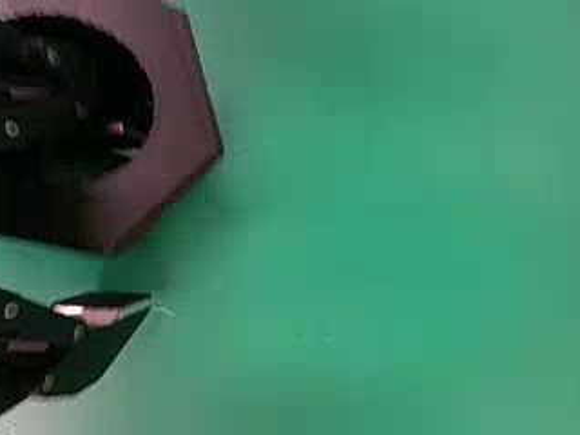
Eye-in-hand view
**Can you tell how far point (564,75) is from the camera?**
Its depth is about 0.268 meters.

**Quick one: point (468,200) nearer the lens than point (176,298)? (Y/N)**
N

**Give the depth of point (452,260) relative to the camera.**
It's 0.233 meters away.

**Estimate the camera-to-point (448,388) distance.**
About 0.228 meters from the camera.

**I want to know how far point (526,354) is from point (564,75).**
Looks like 0.199 meters.

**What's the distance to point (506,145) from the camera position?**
Point (506,145) sits about 0.251 meters away.

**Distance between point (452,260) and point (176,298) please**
Best guess: 0.159 meters.

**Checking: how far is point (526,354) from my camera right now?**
Maybe 0.248 meters.

